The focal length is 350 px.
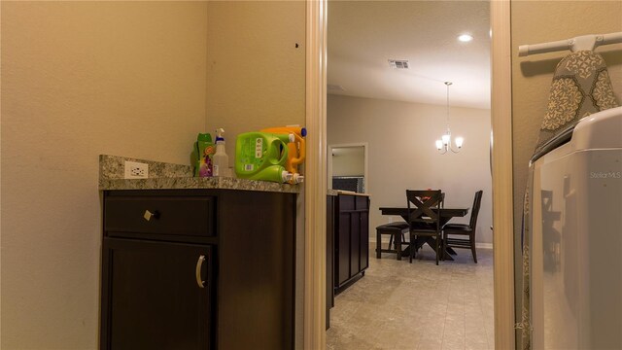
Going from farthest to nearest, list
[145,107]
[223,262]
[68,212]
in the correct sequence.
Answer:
[145,107], [68,212], [223,262]

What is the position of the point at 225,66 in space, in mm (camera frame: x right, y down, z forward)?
(-418, -532, 1710)

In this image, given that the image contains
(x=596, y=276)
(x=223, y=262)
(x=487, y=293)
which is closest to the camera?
(x=596, y=276)

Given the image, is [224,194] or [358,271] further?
[358,271]

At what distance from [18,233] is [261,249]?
737 mm

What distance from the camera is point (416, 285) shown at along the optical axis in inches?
135

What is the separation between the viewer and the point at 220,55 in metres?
1.73

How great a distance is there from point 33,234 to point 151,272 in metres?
0.38

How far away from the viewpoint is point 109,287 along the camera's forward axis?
1.23m

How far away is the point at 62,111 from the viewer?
117 cm

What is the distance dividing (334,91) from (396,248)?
333 cm

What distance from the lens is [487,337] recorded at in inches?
82.9

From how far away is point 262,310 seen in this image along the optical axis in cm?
122

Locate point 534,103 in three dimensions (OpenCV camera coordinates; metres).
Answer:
(0.80, -0.26, 1.26)

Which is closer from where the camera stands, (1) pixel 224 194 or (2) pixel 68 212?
(1) pixel 224 194

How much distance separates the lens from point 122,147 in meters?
1.37

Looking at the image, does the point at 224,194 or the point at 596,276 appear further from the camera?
the point at 224,194

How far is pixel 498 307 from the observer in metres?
1.26

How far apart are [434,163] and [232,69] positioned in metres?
5.63

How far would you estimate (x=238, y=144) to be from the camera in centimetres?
142

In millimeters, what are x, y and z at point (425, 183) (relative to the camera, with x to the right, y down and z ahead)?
(2174, 157, 6629)

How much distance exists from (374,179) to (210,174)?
568 cm

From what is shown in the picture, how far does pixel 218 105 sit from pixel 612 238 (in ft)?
5.13
